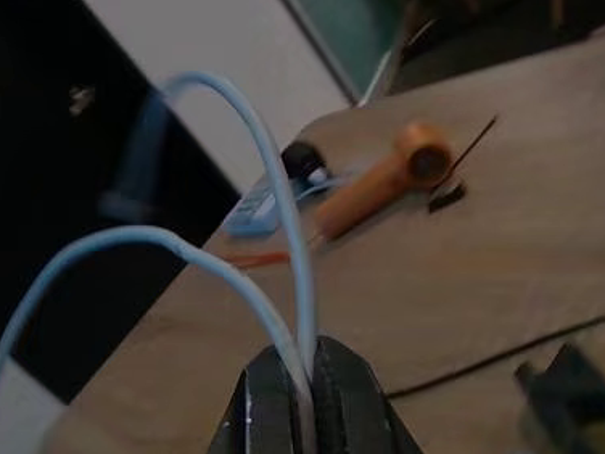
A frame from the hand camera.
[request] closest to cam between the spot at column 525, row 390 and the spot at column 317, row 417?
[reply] Looking at the spot at column 525, row 390 and the spot at column 317, row 417, the camera sits closer to the spot at column 317, row 417.
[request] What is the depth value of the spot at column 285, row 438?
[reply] Relative to the camera, the spot at column 285, row 438 sits at a depth of 78 millimetres.
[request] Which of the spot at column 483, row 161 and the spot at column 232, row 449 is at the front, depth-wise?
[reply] Looking at the spot at column 483, row 161 and the spot at column 232, row 449, what sits nearer the lens is the spot at column 232, row 449.
